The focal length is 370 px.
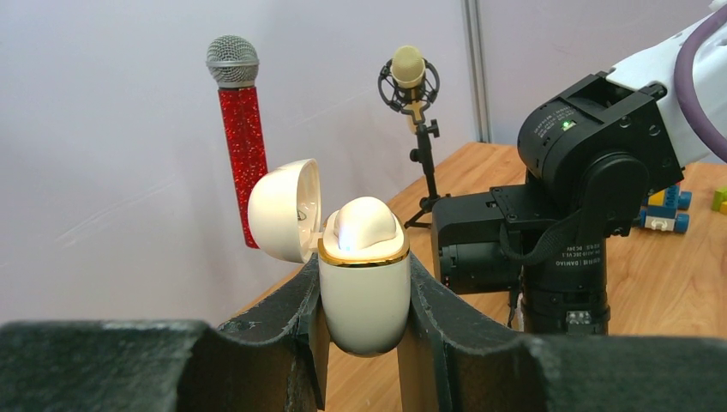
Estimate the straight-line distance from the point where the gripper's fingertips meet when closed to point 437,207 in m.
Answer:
0.122

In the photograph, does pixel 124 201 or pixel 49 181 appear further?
pixel 124 201

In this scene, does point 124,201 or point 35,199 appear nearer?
point 35,199

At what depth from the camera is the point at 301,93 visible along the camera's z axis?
618 millimetres

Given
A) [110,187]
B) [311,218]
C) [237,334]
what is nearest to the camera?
[237,334]

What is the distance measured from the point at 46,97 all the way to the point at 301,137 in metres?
0.332

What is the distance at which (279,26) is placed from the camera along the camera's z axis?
572mm

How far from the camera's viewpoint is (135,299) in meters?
0.502

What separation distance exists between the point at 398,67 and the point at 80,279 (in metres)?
0.500

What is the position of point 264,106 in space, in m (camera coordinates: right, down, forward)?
(-0.165, -0.162, 0.578)

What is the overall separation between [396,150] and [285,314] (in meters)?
0.737

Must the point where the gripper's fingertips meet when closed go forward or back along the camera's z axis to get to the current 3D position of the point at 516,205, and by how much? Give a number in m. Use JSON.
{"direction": "forward", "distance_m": 0.098}

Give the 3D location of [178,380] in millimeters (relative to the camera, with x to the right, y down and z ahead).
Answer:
(-16, 15, 31)

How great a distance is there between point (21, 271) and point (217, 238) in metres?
0.222

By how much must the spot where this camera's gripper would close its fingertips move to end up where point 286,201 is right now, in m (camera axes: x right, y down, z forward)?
(-0.021, -0.020, -0.051)

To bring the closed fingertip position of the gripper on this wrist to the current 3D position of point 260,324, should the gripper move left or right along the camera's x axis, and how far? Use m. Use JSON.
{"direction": "left", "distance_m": 0.021}

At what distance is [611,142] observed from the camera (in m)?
0.197

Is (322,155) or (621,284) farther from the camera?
(322,155)

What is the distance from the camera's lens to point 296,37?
593mm

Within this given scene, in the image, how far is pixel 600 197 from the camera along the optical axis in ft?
0.668

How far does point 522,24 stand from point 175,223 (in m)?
0.793

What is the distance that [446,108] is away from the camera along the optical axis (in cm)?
88.8

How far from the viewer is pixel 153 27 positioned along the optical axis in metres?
0.459

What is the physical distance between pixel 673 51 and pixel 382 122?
577 millimetres

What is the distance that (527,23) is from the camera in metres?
0.795

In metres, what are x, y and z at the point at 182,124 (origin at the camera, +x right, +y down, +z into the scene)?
(-0.257, -0.115, 0.503)

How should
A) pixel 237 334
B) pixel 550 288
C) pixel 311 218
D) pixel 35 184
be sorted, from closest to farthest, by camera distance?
pixel 237 334 < pixel 311 218 < pixel 550 288 < pixel 35 184
